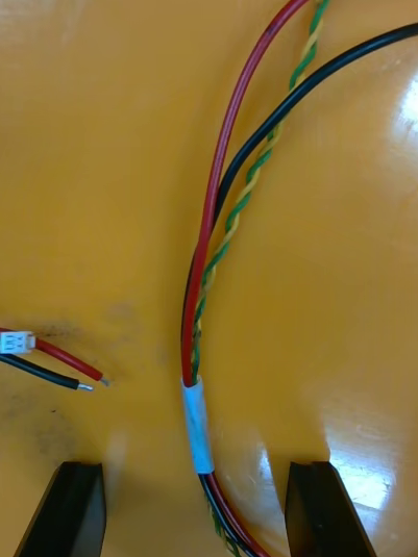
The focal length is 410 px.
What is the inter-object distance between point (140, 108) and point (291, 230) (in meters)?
0.04

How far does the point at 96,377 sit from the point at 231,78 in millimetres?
64

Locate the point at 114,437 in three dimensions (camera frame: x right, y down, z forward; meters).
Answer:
(-0.022, 0.038, 0.096)

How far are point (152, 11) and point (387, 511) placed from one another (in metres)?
0.13

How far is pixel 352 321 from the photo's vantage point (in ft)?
0.29

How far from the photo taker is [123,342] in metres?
0.09

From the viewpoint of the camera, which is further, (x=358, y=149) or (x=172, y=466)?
(x=172, y=466)

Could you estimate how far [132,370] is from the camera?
0.298 feet

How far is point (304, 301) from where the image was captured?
87 millimetres

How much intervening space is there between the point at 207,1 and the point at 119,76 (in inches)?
0.77

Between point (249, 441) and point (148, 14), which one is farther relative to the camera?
point (249, 441)

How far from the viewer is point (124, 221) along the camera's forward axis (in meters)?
0.08

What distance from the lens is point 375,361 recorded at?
0.09m

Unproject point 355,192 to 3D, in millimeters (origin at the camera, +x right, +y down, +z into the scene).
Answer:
(29, -17, 80)

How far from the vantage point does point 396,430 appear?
0.325 ft

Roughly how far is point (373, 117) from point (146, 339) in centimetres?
6.3

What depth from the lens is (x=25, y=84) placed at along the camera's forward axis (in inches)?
2.81

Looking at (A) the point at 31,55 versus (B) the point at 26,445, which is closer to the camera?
(A) the point at 31,55

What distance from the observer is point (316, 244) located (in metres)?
0.08

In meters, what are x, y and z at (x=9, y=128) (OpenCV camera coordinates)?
(-0.036, -0.027, 0.074)

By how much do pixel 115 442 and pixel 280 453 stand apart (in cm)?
4.0
